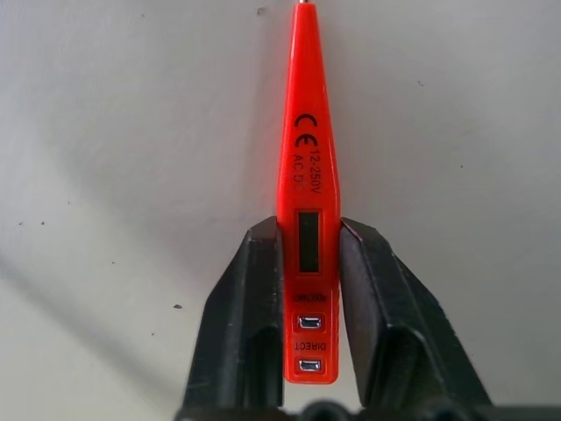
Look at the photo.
Estimate the real-world distance between the slim orange voltage tester at (x=308, y=210) and point (x=432, y=165).
Answer: 3.9 centimeters.
Estimate the distance from the camera to the slim orange voltage tester at (x=308, y=210).
Answer: 9.0 centimeters.
depth from camera for point (x=432, y=165)
Answer: 9.9 centimeters.
Please determine how far apart point (x=337, y=201) and point (x=165, y=398) are.
Answer: 10.0 centimeters.
